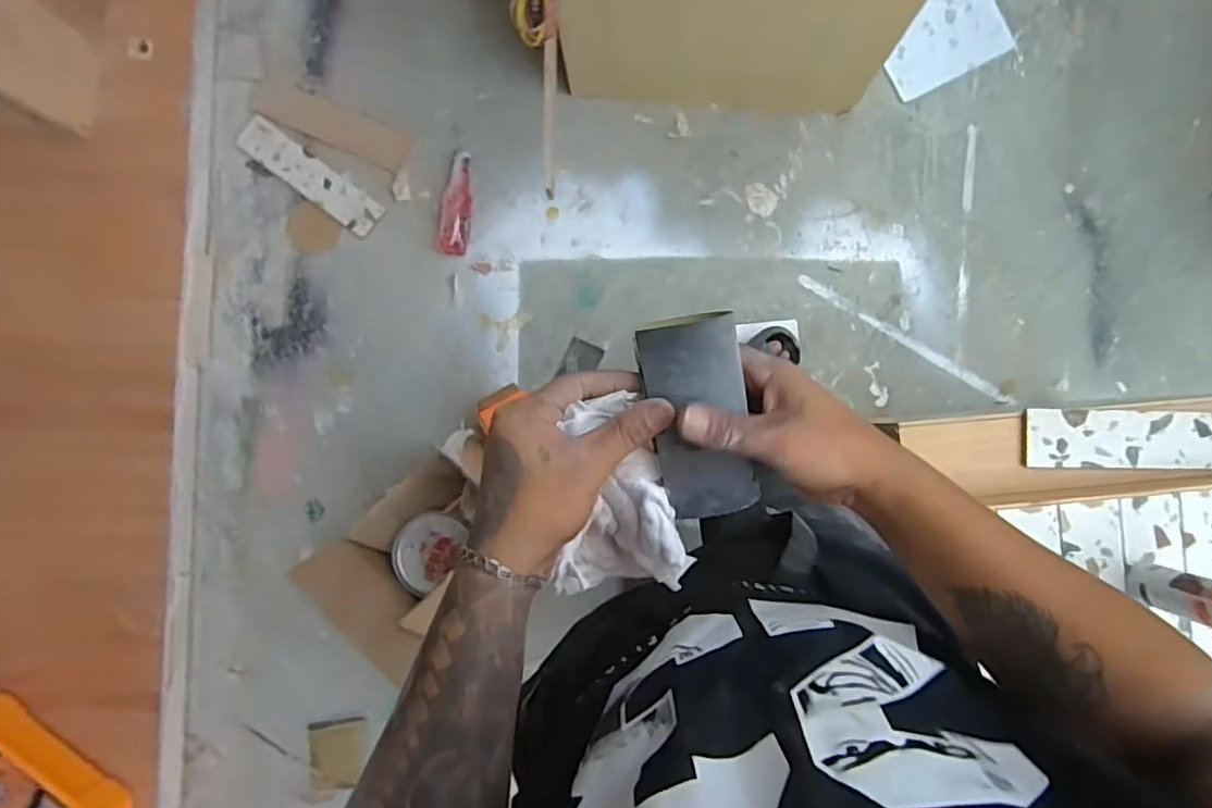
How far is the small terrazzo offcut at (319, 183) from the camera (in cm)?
124.8
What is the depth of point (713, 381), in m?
0.369
